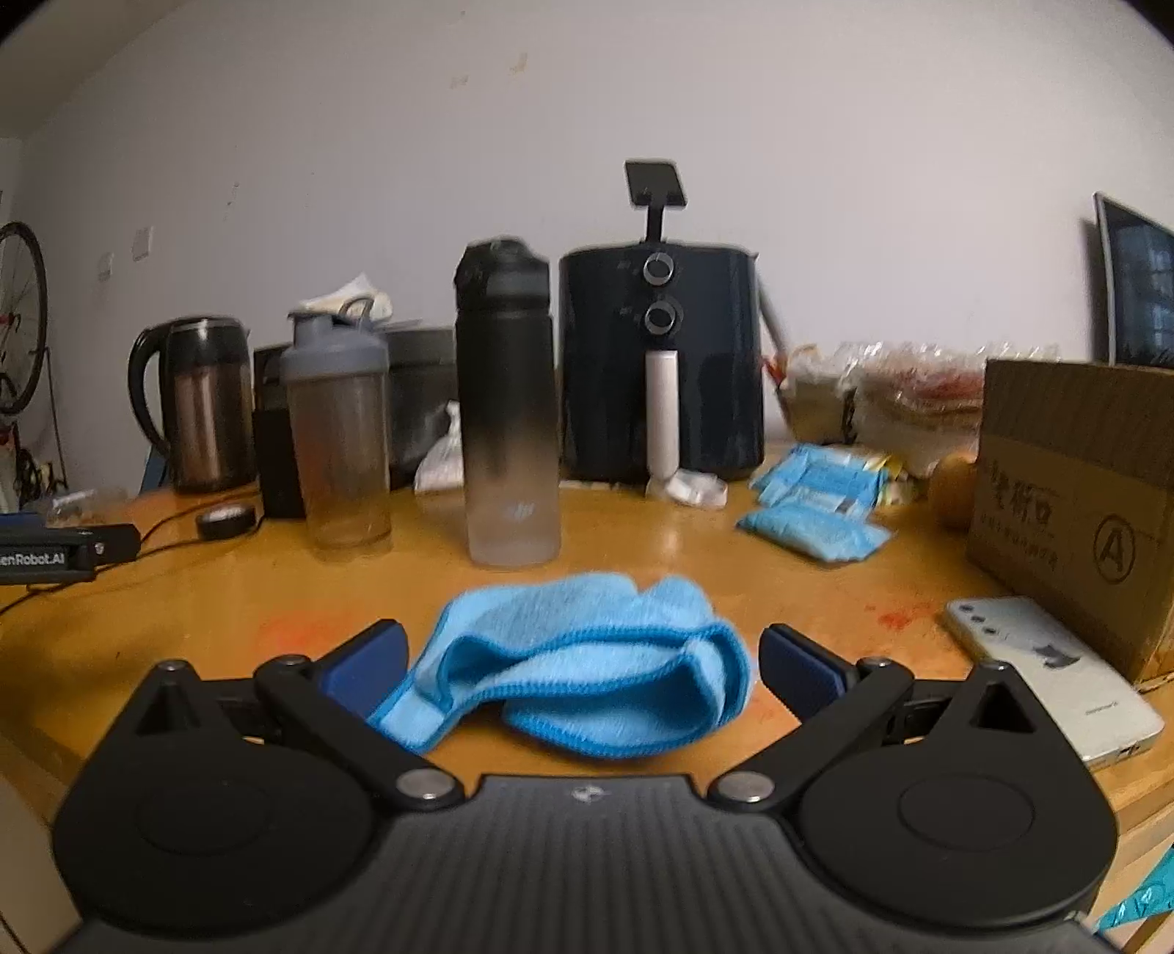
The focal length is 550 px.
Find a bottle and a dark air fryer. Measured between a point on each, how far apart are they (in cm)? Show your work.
Bottle: pixel (503, 282), depth ~ 35.4 cm
Dark air fryer: pixel (646, 296), depth ~ 58.4 cm
Difference across the image ~ 14.8 cm
Depth difference = 58.4 - 35.4 = 23.0 cm
Total distance = sqrt(difference across the image**2 + depth difference**2) = sqrt(14.8**2 + 23.0**2) = 27.4 cm
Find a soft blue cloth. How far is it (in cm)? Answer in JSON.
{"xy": [601, 667], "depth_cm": 19.8}
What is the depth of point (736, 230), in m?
0.949
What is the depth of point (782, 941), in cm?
3.2
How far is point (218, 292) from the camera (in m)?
1.103
